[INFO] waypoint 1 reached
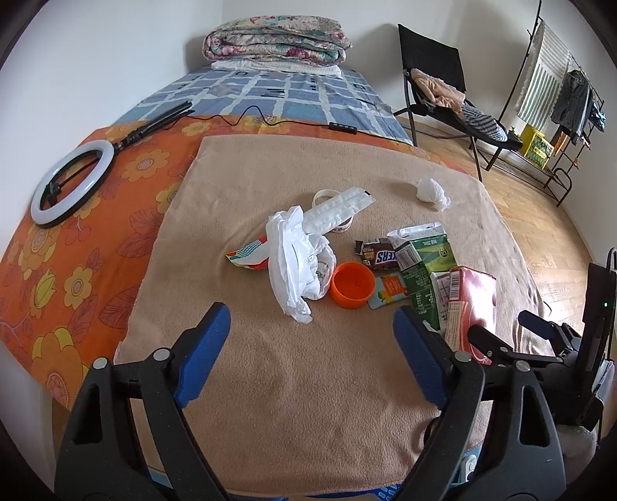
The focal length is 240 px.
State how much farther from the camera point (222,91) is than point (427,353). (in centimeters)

57.3

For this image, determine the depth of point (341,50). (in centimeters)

86.9

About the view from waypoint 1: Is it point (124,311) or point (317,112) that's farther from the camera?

point (317,112)

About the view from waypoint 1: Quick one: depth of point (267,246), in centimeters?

25.5

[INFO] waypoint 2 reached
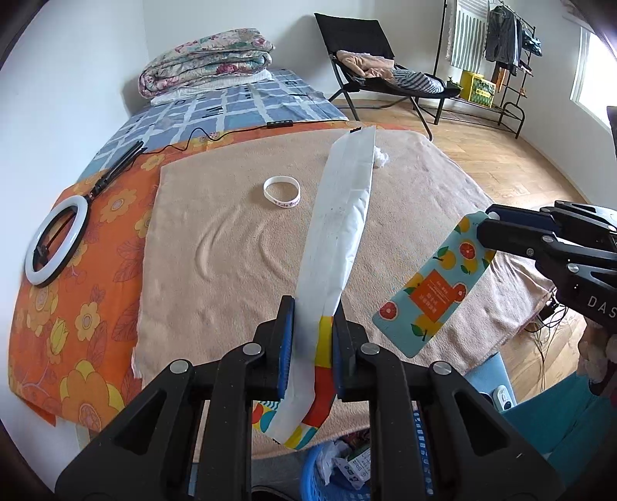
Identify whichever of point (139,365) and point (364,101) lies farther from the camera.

point (364,101)

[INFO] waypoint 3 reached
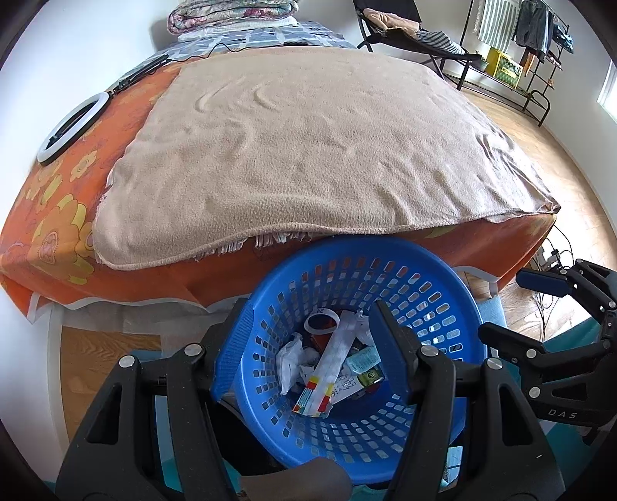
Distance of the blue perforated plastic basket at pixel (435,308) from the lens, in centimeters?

24.8

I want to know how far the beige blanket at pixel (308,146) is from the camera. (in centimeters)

22.1

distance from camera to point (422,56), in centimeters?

134.4

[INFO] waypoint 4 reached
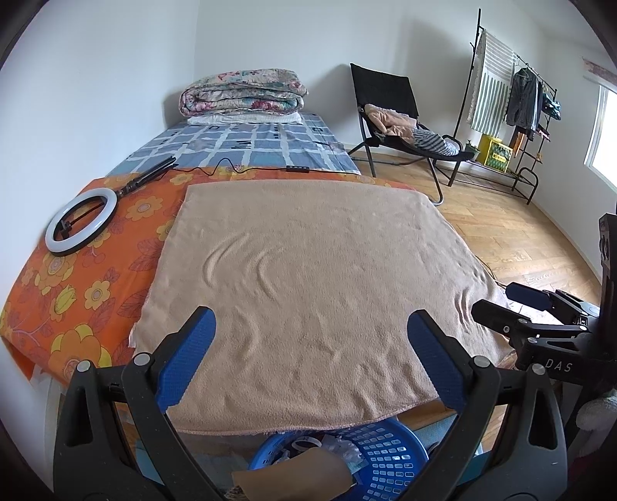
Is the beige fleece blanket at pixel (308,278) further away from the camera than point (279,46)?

no

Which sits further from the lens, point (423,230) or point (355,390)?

point (423,230)

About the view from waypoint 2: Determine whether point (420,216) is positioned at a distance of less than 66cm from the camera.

yes

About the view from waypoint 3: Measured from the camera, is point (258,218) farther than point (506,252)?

no

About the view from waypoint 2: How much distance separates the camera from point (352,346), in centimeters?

8.0

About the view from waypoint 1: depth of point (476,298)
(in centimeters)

20.1

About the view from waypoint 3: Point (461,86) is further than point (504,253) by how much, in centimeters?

90.2

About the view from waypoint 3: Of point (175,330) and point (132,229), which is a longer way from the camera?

point (175,330)

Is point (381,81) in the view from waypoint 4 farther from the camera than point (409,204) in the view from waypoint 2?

yes

